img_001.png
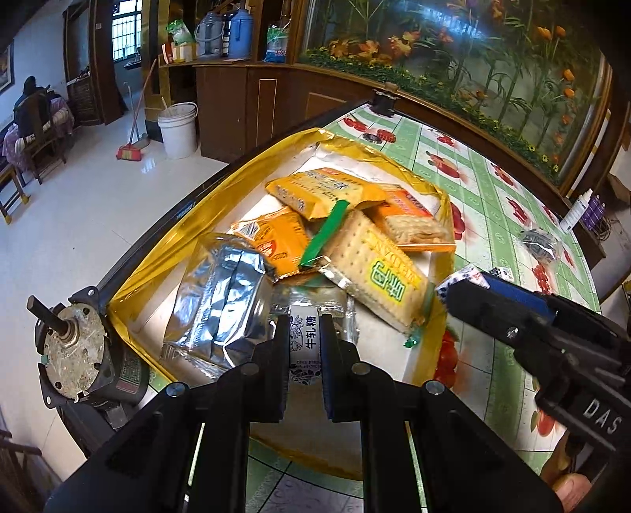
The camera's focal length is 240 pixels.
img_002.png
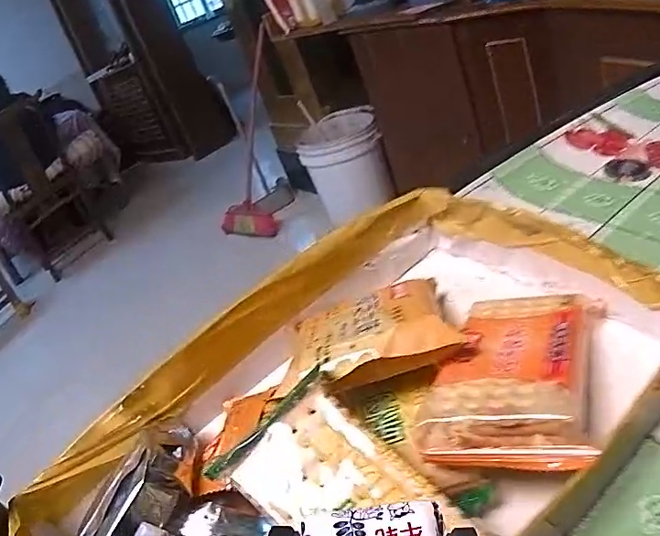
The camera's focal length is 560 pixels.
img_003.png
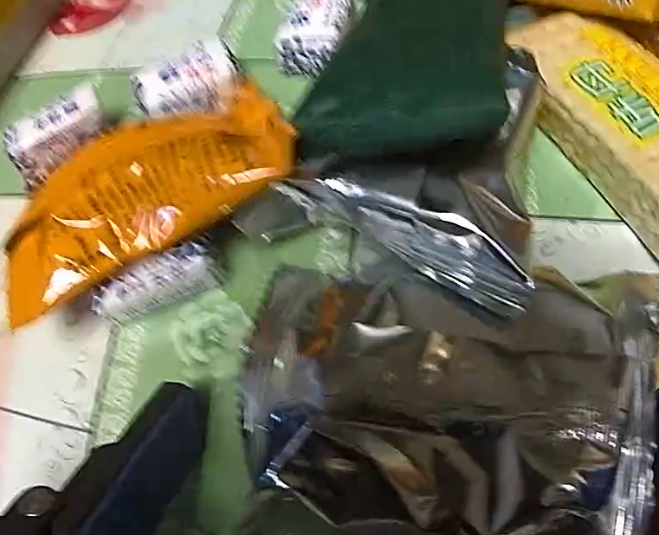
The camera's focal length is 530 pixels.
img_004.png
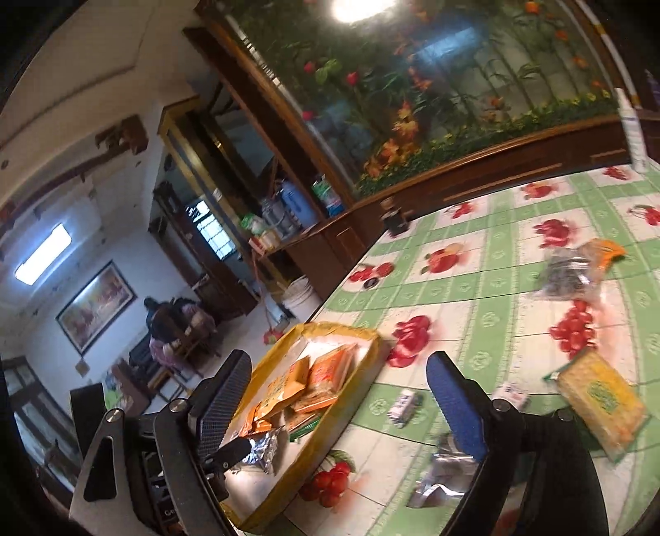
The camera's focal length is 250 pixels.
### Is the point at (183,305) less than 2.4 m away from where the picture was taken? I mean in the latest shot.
No

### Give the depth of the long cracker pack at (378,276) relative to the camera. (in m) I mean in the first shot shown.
0.151 m

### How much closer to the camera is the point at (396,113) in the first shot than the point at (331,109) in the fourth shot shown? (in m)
0.662 m

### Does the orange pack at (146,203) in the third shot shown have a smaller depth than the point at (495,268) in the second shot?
Yes

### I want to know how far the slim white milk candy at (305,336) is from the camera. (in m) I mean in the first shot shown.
0.108 m

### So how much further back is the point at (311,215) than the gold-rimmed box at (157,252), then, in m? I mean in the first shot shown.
0.036 m

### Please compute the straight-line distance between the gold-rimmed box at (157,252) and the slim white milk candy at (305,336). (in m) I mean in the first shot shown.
0.108 m

